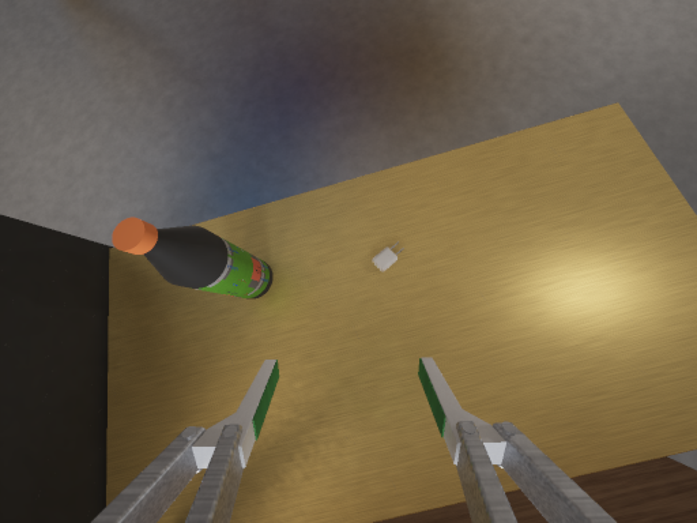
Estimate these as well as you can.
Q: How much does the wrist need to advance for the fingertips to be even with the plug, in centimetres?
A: 26.1
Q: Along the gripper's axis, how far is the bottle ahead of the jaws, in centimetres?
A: 13.1
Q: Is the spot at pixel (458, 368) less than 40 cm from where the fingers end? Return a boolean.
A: True
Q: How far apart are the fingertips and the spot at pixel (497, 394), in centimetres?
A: 31.9
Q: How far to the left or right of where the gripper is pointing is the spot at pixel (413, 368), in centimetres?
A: right by 9.6
